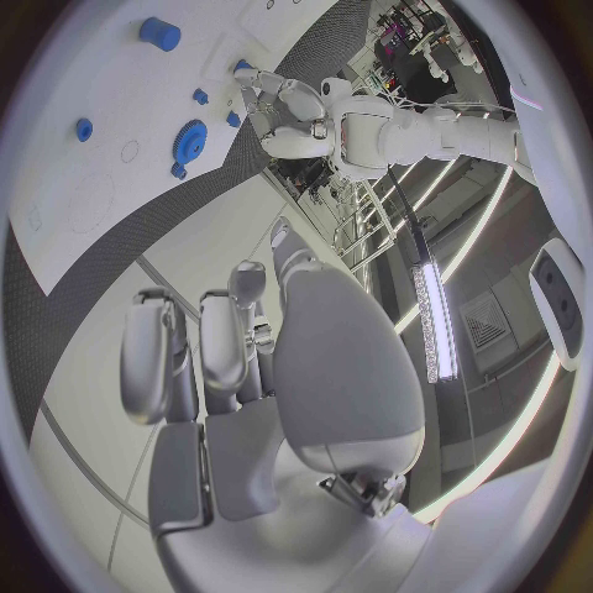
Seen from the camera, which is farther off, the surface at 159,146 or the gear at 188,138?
The gear at 188,138
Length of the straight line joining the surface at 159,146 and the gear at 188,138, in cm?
4 centimetres
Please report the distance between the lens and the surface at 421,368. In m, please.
1.76 metres
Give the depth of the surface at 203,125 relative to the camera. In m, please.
0.18 metres
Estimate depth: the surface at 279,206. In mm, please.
1392 millimetres
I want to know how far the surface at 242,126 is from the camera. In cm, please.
30 centimetres
